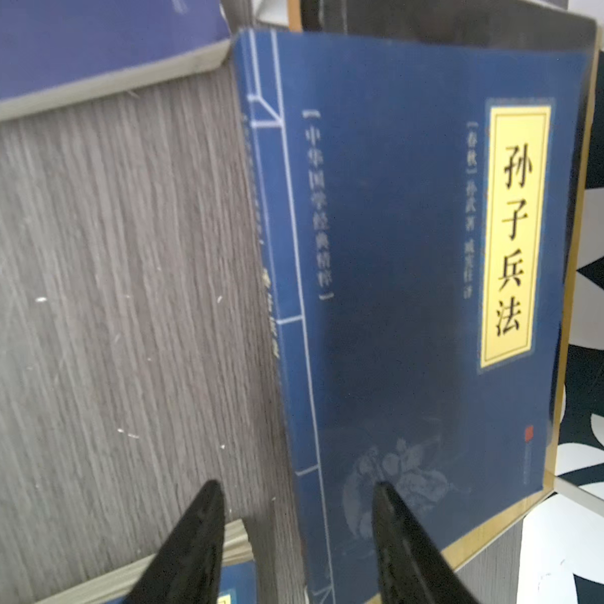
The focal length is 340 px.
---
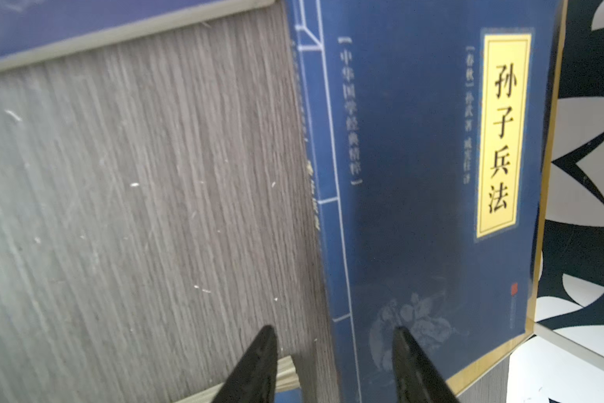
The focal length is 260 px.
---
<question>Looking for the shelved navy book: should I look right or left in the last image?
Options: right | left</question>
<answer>right</answer>
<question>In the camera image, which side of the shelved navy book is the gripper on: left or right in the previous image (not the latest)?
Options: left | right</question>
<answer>left</answer>
